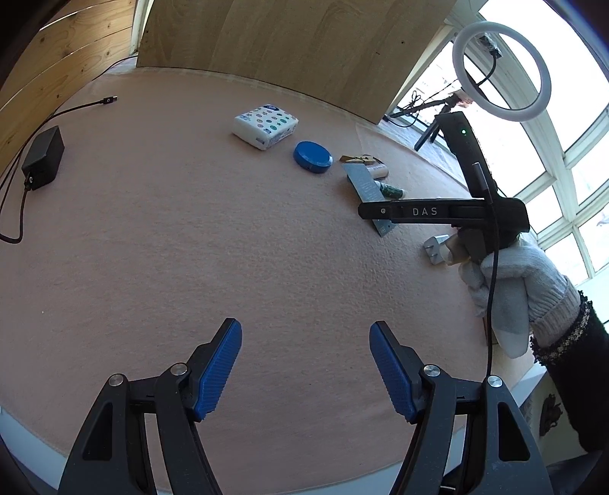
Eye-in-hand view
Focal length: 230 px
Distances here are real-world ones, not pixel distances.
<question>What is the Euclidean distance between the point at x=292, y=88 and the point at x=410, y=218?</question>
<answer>~376 mm.</answer>
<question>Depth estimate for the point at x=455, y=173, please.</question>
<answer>~553 mm.</answer>
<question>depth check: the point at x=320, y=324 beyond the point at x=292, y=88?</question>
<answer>No.</answer>
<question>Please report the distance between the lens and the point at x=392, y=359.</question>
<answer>~82 mm.</answer>
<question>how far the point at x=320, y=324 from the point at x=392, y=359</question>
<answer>~111 mm.</answer>
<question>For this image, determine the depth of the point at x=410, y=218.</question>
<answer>~181 mm.</answer>
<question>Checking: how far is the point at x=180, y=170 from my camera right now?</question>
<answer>~199 mm.</answer>
